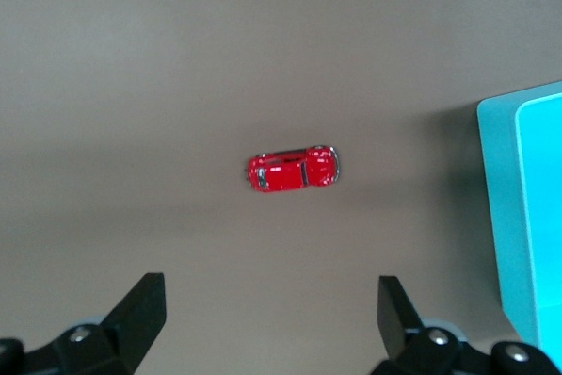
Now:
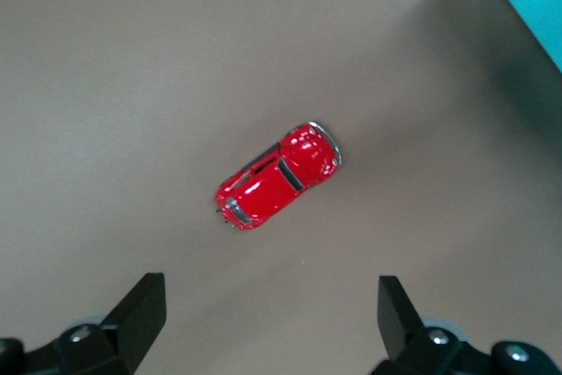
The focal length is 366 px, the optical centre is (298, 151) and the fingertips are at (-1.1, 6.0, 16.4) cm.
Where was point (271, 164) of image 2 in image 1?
[296, 161]
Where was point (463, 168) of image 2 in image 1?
[404, 221]
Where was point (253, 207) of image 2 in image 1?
[271, 180]
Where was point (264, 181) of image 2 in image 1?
[287, 169]
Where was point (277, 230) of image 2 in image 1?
[276, 200]
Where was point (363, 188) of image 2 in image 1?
[340, 203]
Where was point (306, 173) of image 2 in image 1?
[312, 177]
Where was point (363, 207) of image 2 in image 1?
[334, 214]
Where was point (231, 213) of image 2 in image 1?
[255, 176]
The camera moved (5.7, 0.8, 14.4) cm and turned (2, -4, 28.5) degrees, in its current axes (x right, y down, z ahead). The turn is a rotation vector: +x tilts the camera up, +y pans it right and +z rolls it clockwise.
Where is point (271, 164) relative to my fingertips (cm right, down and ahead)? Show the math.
Same point in image 1: (296, 161)
Lens distortion: small
Without the rotation = (296, 161) rotated by (-2, 4, -28.5) degrees = (329, 167)
Parallax in x = 329 − 271 = 58 px
Pixels from centre = 329 − 298 = 31 px
Depth = (focal length × move right − pixels from centre × move ahead) / parallax = (366 × 5.7 − 31 × 14.4) / 58 = (2086.2 − 446.4) / 58 = 1639.8 / 58 = 28.3 cm
Right of the camera = (x − centre x) × depth / focal length = (271 − 298) × 28.3 / 366 = -2.1 cm
Down from the camera = (y − centre y) × depth / focal length = (164 − 151) × 28.3 / 366 = 1.0 cm
From the fingertips = (right, down, depth) − fingertips = (-2.1, 1.0, 28.3) − (-1.1, 6.0, 16.4) = (-1.0, -5.0, 11.9) cm
Between the fingers? no
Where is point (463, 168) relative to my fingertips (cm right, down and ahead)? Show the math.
Same point in image 1: (404, 221)
Lens distortion: small
Without the rotation = (404, 221) rotated by (-2, 4, -28.5) degrees = (456, 168)
Parallax in x = 456 − 463 = -7 px, too small to triangulate
Depth by eye ≈ 31.3 cm
Right of the camera = (x − centre x) × depth / focal length = (463 − 298) × 31.3 / 366 = 14.1 cm
Down from the camera = (y − centre y) × depth / focal length = (168 − 151) × 31.3 / 366 = 1.5 cm
From the fingertips = (right, down, depth) − fingertips = (14.1, 1.5, 31.3) − (-1.1, 6.0, 16.4) = (15.2, -4.5, 14.9) cm
Between the fingers? no
